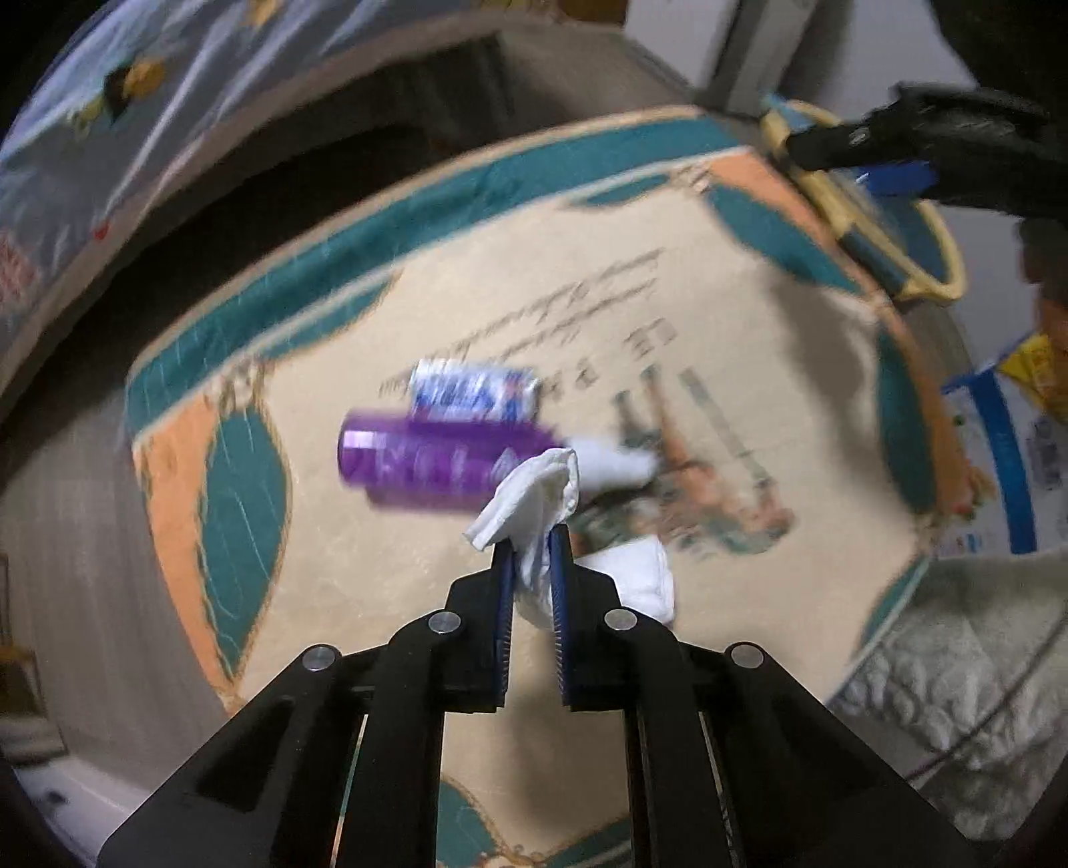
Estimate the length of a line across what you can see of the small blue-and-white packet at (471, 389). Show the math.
Physical size ~ 6.1 cm
Endpoints: (407, 388), (540, 392)
Size in pixels = sqrt((540 - 407)**2 + (392 - 388)**2) = 133 px
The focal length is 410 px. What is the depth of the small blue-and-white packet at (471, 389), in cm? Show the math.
Distance from the camera = focal length * physical size / size in pixels = 410 * 6.1 / 133 = 18.8 cm
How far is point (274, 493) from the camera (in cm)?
16.8
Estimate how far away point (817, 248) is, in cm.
22.4
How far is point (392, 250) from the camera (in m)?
0.203
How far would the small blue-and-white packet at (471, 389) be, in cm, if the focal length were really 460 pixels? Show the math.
Distance from the camera = focal length * physical size / size in pixels = 460 * 6.1 / 133 = 21.1 cm
